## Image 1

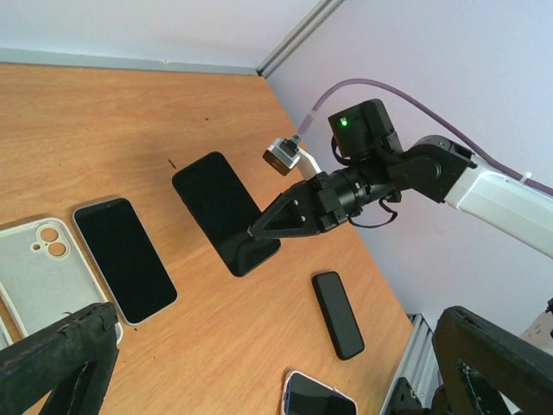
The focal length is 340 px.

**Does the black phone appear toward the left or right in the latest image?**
left

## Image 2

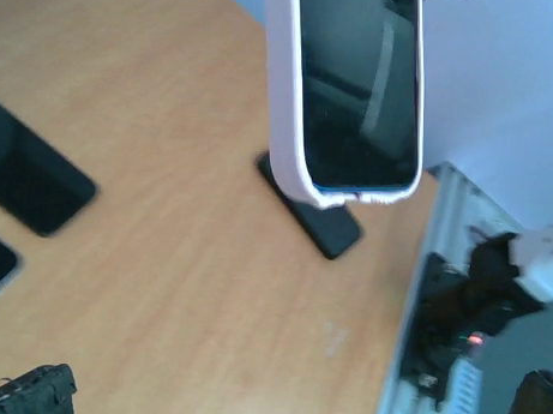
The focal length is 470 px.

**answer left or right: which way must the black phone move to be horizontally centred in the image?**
left

